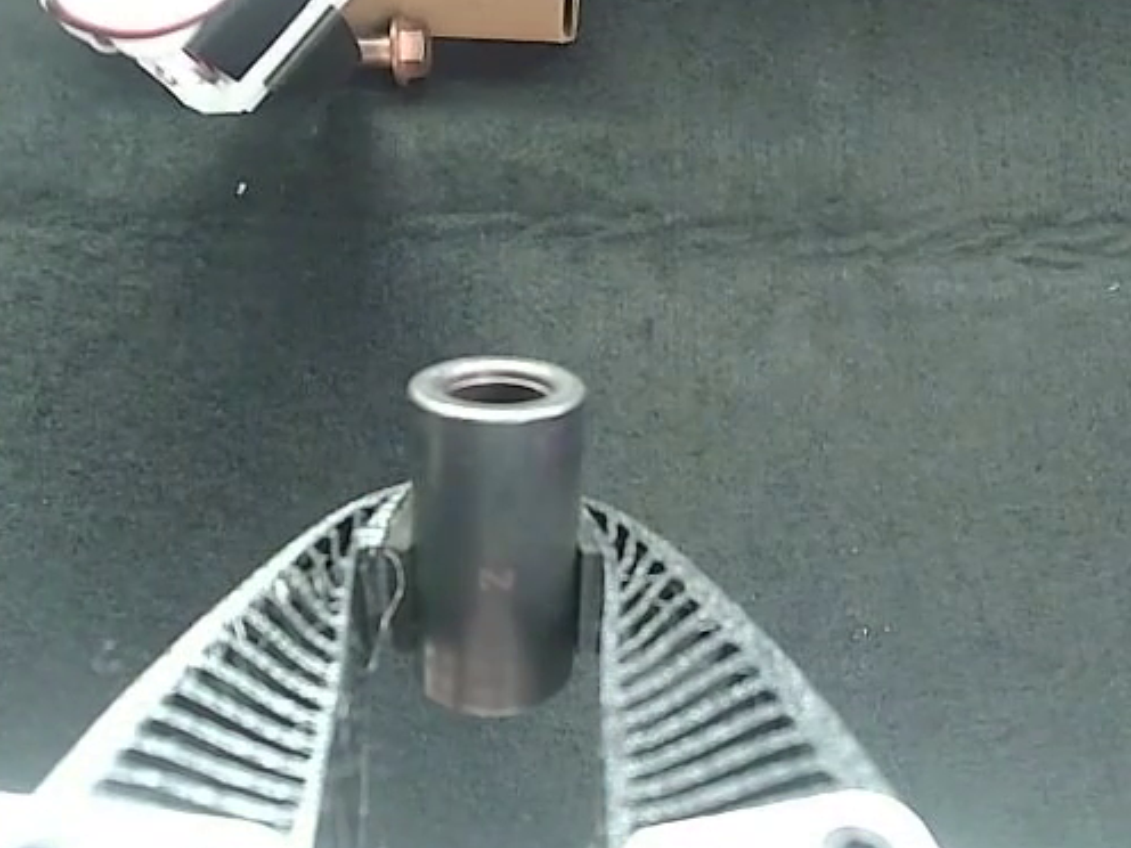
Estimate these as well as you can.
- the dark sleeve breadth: 2 centimetres.
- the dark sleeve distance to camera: 11 centimetres.
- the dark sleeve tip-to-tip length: 4 centimetres.
